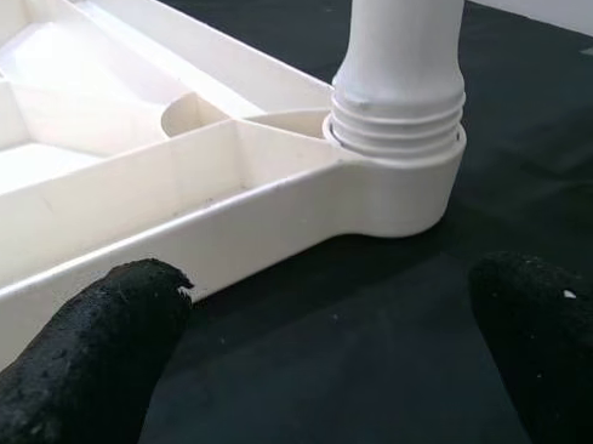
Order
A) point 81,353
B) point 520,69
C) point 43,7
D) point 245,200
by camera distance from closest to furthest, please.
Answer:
point 81,353 < point 245,200 < point 520,69 < point 43,7

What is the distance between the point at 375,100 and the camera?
17.6 centimetres

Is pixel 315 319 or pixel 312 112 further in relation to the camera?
pixel 312 112

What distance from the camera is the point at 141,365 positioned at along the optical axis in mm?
79

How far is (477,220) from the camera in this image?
21.5 centimetres

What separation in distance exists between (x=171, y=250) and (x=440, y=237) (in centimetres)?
11.0

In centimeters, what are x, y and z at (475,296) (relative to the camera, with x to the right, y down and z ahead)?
(3.7, 1.5, 10.2)

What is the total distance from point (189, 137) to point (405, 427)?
134 millimetres

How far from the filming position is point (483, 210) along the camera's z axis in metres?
0.221

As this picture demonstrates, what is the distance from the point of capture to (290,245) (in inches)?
7.57

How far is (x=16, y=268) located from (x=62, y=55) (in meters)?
0.266

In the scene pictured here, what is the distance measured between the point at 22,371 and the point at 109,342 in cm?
1.2

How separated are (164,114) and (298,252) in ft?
0.308

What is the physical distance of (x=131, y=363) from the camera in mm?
76

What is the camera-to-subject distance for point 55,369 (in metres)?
0.061

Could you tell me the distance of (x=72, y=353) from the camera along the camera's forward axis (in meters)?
0.064

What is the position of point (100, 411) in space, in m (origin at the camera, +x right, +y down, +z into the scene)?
(-0.026, 0.025, 0.065)

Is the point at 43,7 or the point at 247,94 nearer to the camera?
the point at 247,94

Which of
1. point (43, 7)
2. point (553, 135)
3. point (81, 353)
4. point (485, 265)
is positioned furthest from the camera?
point (43, 7)

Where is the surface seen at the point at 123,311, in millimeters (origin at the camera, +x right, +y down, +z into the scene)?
(-26, 14, 76)

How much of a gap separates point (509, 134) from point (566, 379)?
23.2 centimetres

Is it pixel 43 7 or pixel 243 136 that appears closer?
pixel 243 136

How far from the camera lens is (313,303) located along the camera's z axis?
0.178 metres
